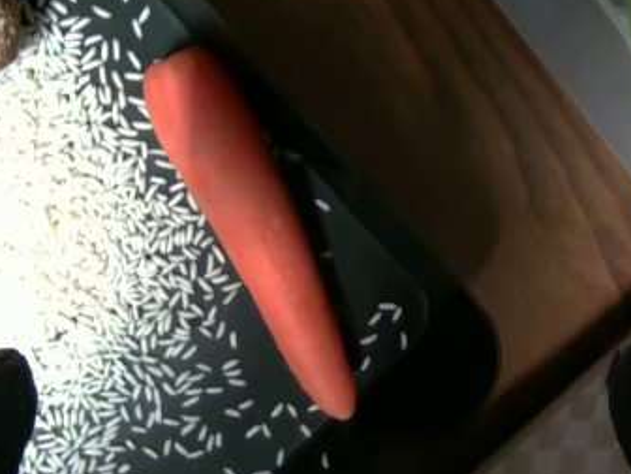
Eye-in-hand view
What's the minimum gripper opening that fits around the orange carrot located at (209, 132)? Roughly is fine.
Measured across, the orange carrot located at (209, 132) comes to 1 inch.
Estimate the distance from the camera to the orange carrot located at (209, 132). Roughly is fine.
The orange carrot located at (209, 132) has a depth from the camera of 7 inches.
